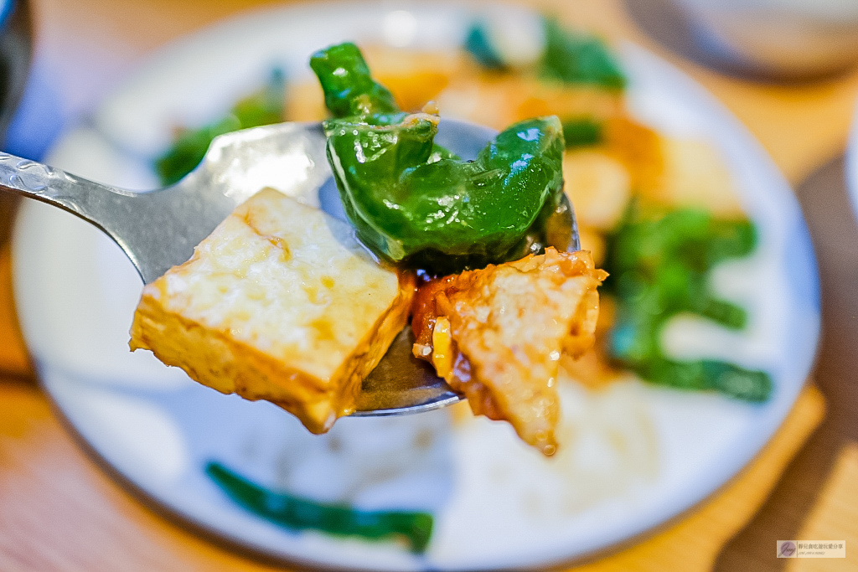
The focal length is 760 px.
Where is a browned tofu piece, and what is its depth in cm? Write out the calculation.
Location: (277, 311)
Edge pixels: (138, 306), (405, 316)
Span in the image = sqrt((405 - 138)^2 + (316 - 306)^2) = 267 px
Real span ≈ 3.9 cm
Distance from the camera = focal length * real span / span in the image = 760 * 3.9 / 267 = 11.1 cm
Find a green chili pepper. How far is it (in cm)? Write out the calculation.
Location: (431, 179)
Edge pixels: (326, 122), (542, 233)
Span in the image = sqrt((542 - 326)^2 + (233 - 122)^2) = 243 px
Real span ≈ 3.7 cm
Distance from the camera = focal length * real span / span in the image = 760 * 3.7 / 243 = 11.6 cm
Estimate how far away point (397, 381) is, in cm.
12.3
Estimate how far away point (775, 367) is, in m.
0.17
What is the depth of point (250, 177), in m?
0.14
